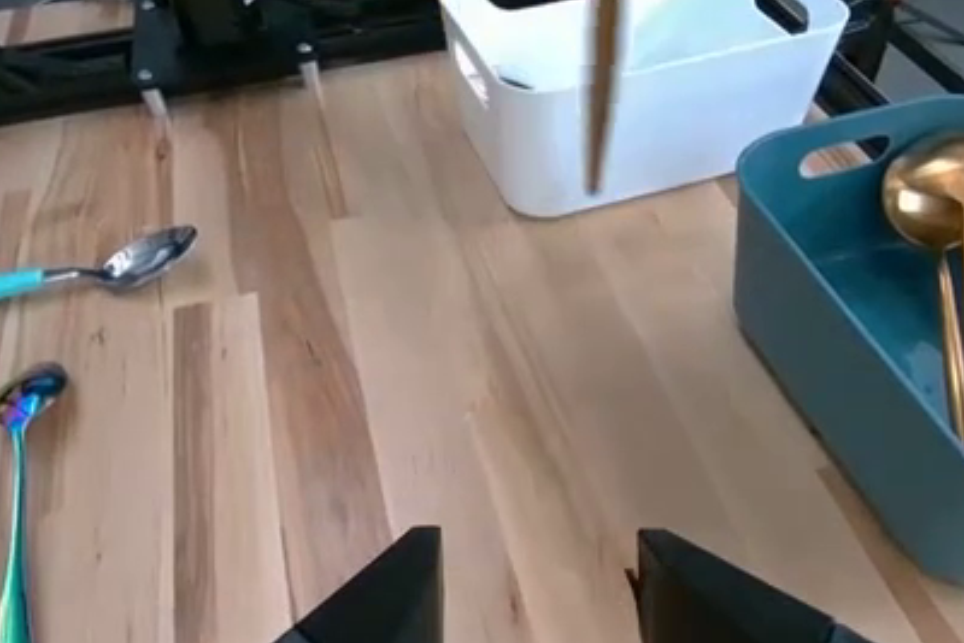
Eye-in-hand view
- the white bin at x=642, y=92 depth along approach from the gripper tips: 0.32 m
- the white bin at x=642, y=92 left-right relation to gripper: Right
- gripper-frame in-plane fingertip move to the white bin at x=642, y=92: Right: 0.07 m, then up: 0.07 m
